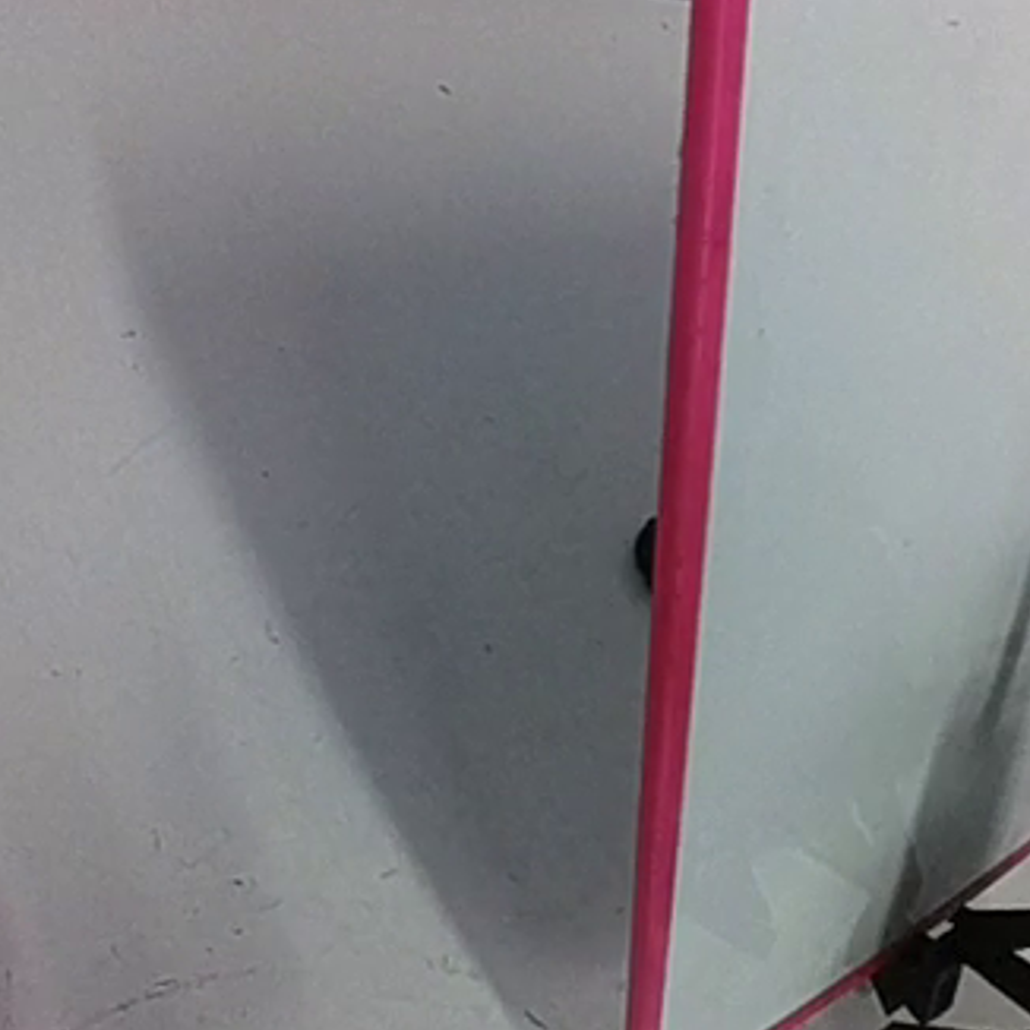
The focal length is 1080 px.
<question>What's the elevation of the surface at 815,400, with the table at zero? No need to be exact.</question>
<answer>159 mm</answer>
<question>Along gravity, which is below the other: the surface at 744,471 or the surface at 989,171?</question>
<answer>the surface at 744,471</answer>
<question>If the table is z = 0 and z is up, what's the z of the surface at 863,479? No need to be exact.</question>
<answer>146 mm</answer>
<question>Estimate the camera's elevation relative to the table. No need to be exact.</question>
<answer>261 mm</answer>
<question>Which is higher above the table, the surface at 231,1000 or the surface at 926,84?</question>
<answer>the surface at 926,84</answer>
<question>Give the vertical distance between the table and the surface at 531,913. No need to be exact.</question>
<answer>0 mm</answer>
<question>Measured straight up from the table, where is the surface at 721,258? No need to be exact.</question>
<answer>178 mm</answer>
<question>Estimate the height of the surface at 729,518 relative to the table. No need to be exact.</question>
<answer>145 mm</answer>
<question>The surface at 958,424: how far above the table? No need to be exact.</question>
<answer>152 mm</answer>
